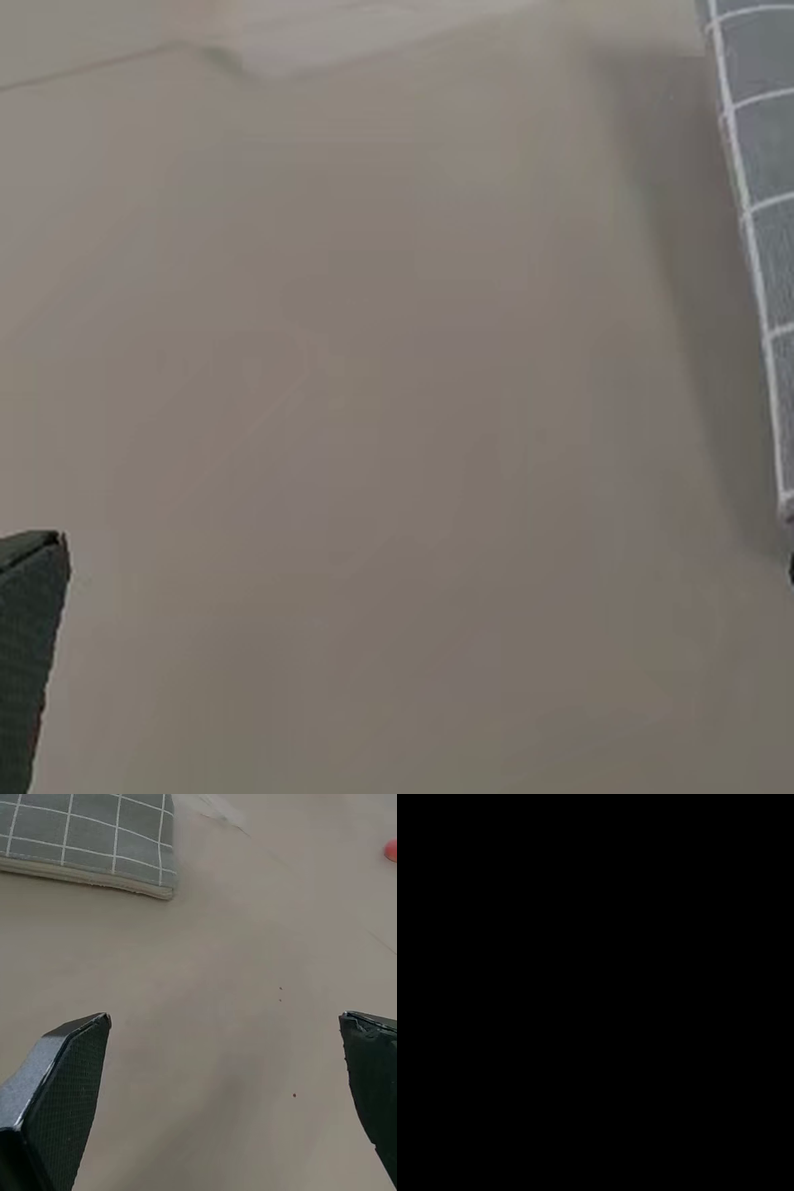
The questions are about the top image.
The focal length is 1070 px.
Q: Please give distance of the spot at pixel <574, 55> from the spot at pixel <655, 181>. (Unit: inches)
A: 3.2 in
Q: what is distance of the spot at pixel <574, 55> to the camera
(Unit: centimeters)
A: 35.2 cm
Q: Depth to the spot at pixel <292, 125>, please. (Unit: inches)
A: 12.0 in
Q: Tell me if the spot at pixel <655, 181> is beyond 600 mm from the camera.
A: No
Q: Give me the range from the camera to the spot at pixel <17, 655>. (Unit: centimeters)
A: 8.7 cm
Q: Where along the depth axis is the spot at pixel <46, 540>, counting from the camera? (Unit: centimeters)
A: 10.0 cm
